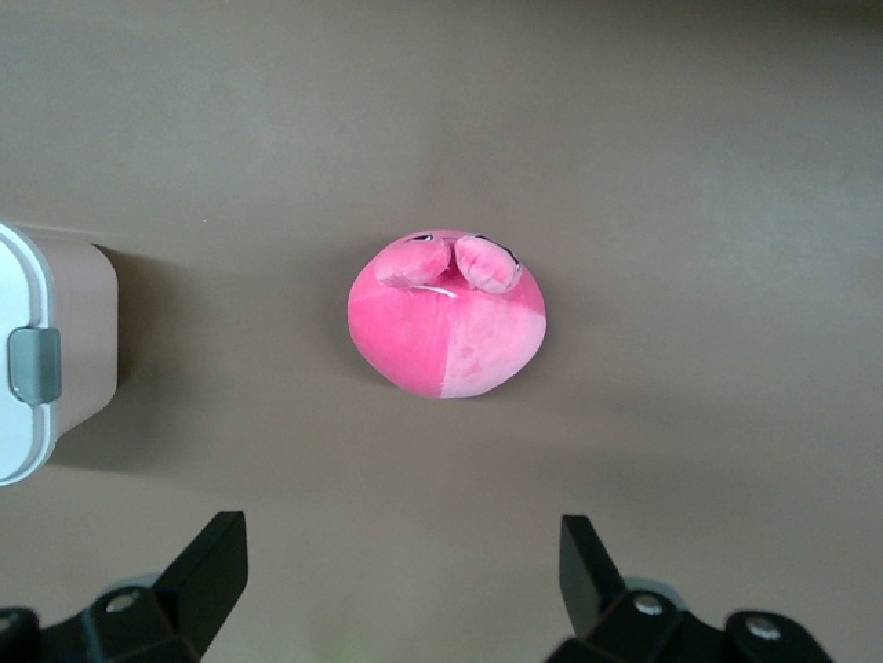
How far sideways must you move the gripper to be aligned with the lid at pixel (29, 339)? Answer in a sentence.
The side-to-side move that centers the gripper on the lid at pixel (29, 339) is 32.1 cm to the left.
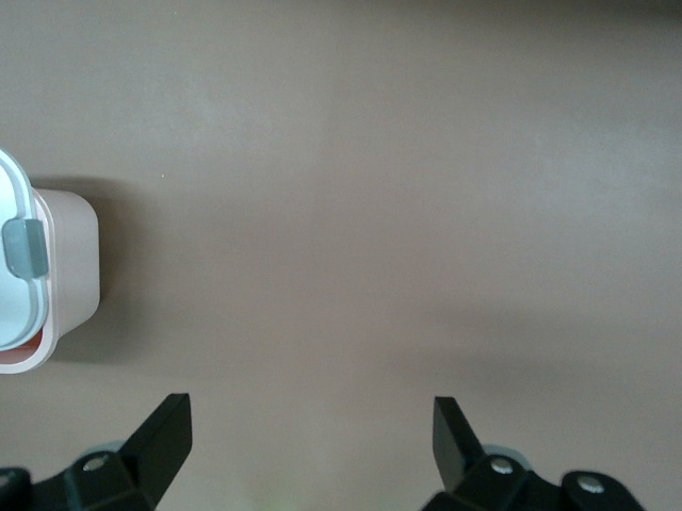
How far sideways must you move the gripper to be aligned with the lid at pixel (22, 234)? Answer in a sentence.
The side-to-side move that centers the gripper on the lid at pixel (22, 234) is 32.5 cm to the left.
